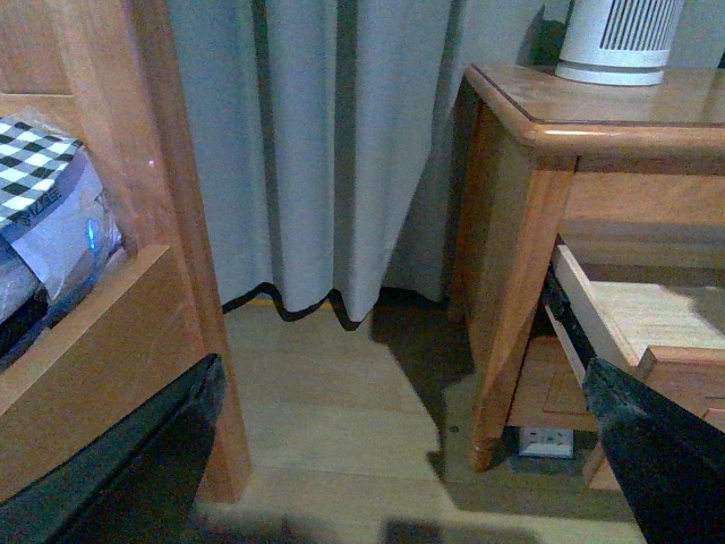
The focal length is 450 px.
**Question:** Could you work out the distance between the surface at x=518, y=479 and the surface at x=295, y=494 (cm)?
**Answer:** 31.8cm

**Question:** Could you work out the distance between the surface at x=685, y=357 and the surface at x=60, y=255 (cm)?
**Answer:** 41.4cm

**Question:** Could you work out the distance between the surface at x=403, y=47 and the surface at x=341, y=489 (cm)?
**Answer:** 65.4cm

**Question:** please estimate depth for the surface at x=341, y=489
[cm]
**Answer:** 63.4cm

**Question:** Report the depth value at the surface at x=60, y=255. [cm]
**Answer:** 30.6cm

